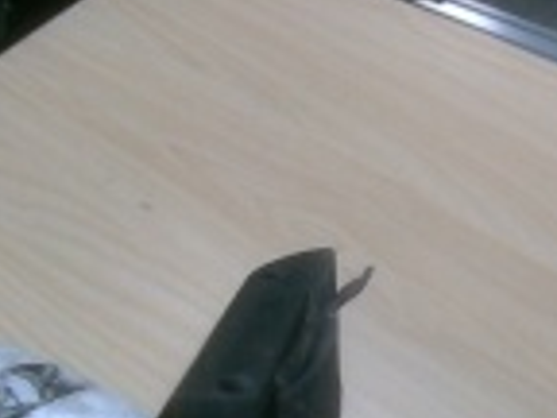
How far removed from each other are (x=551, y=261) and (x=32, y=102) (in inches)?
13.20

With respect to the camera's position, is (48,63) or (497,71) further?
(48,63)

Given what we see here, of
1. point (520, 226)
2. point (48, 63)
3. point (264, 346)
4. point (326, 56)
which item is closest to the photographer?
point (264, 346)

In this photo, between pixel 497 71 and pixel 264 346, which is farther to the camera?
pixel 497 71

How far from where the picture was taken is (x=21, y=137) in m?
0.53

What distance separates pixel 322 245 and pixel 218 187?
7.5 centimetres

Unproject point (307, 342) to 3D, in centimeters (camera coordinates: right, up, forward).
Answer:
(0.3, -1.3, 8.1)

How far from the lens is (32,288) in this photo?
0.45 m

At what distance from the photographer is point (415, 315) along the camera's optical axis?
1.251 feet

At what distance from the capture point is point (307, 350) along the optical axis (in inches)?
3.15

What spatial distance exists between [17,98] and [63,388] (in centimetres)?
42.3

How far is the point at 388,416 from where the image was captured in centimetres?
35.3

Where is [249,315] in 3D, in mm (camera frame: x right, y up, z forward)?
(-2, -10, 84)

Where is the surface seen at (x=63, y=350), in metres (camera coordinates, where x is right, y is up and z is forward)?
(-0.099, -0.068, 0.422)

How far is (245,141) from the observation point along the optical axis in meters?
0.48

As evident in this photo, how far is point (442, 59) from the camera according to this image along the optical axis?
19.29 inches

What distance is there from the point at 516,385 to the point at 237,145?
21.5 centimetres

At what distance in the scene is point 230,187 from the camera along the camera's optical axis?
0.46 m

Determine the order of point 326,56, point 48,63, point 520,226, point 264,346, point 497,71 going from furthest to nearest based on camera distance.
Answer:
point 48,63
point 326,56
point 497,71
point 520,226
point 264,346

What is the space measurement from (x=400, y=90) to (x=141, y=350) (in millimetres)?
201

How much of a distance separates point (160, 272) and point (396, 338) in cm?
12.9

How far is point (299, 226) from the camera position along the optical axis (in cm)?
43.4
